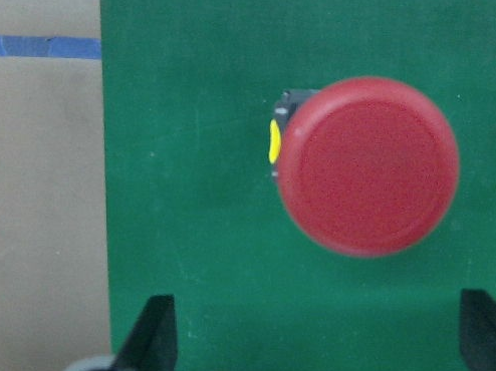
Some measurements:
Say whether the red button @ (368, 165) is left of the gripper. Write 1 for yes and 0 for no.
0
